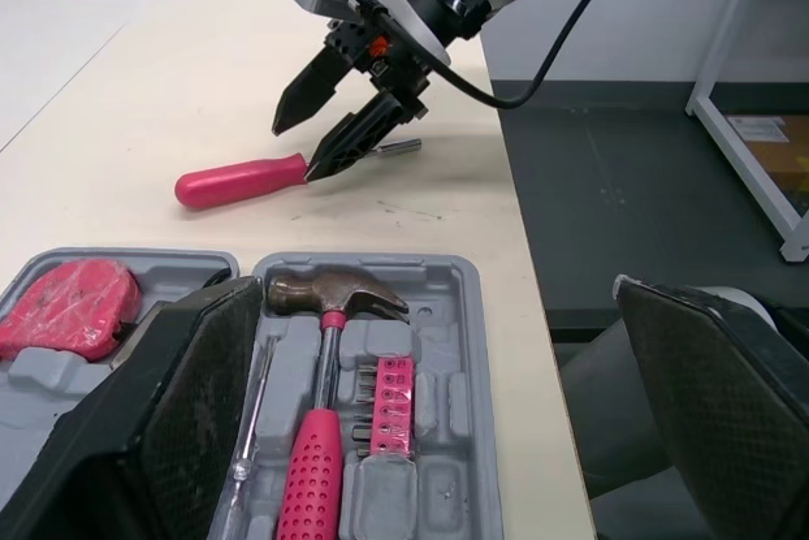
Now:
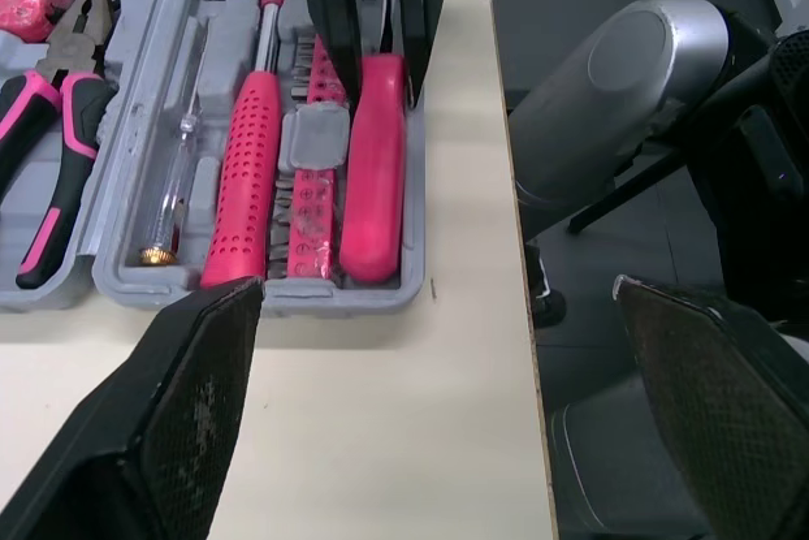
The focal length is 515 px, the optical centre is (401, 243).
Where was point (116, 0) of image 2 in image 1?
hidden
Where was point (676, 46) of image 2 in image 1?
hidden
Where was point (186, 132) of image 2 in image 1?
[240, 480]
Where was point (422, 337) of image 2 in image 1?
out of view
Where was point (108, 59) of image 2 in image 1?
hidden
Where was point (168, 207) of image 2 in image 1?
out of view
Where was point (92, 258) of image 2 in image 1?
out of view
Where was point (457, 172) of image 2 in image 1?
[533, 531]
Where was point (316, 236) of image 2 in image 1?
out of view
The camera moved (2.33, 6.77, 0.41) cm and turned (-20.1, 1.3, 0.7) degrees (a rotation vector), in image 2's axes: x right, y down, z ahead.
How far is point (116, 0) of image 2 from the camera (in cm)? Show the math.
Same point in image 1: hidden, so can't triangulate
Depth by eye ≈ 25.4 cm
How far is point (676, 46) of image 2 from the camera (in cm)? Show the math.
Same point in image 1: hidden, so can't triangulate
Depth by eye ≈ 31.3 cm
